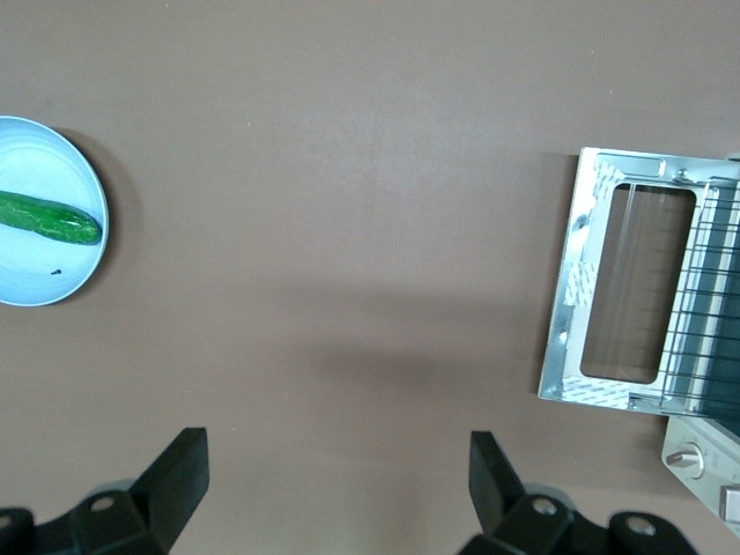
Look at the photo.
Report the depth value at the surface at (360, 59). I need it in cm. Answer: 51.6
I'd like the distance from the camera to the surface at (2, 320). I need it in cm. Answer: 59.1
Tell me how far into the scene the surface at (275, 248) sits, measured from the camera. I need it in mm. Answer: 555
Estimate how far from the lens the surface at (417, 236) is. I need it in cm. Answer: 54.3
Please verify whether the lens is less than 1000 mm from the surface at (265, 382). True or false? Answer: True.
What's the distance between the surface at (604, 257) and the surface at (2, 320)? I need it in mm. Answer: 781
